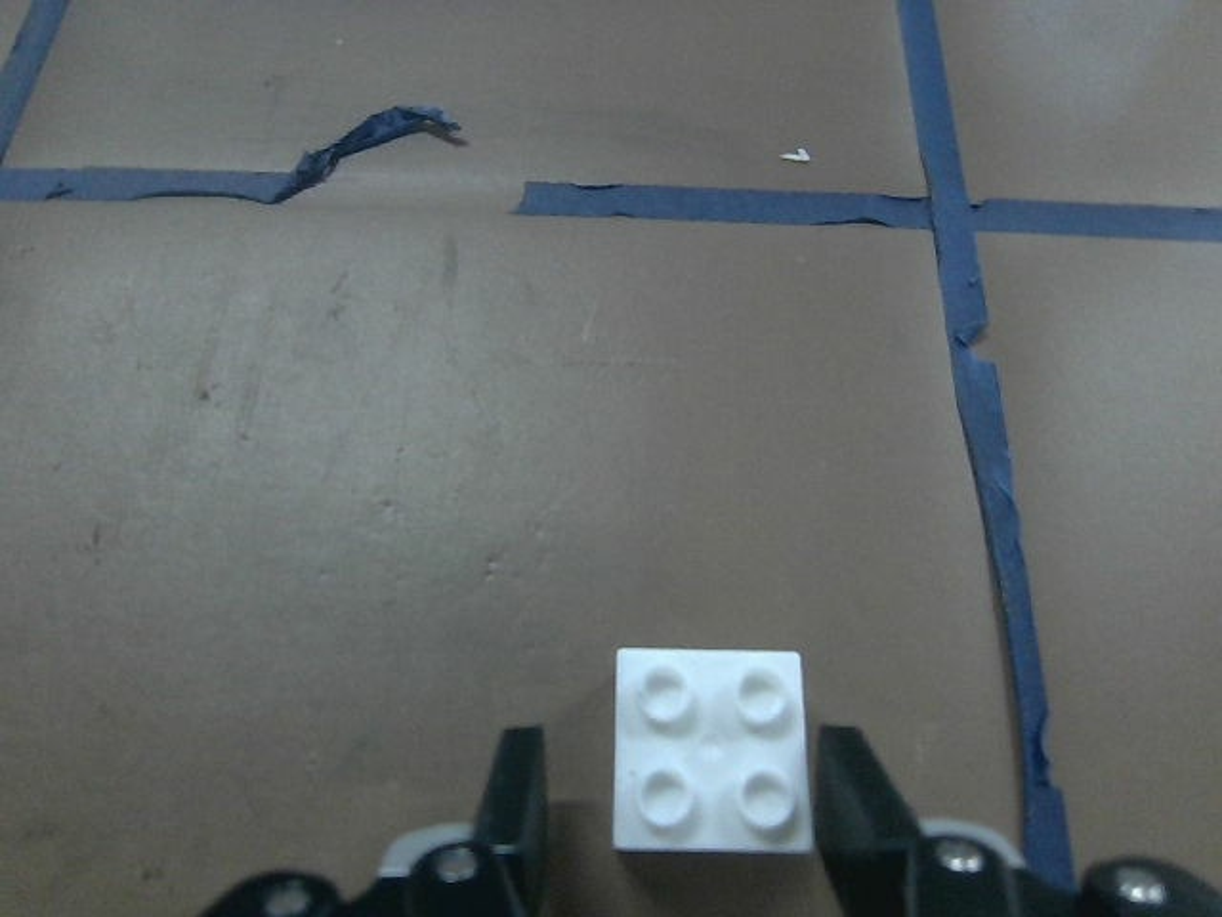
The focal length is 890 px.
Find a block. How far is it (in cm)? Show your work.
Position in the image: (711, 721)
Edge pixels: (712, 851), (715, 651)
Span in pixels = √((715 − 712)² + (851 − 651)²) = 200 px
Physical span ≈ 3.1 cm
Depth = focal length × physical span / span in pixels = 890 × 3.1 / 200 = 13.8 cm
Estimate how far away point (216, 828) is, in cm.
15.8
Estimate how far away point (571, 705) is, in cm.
16.7
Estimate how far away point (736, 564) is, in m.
0.179
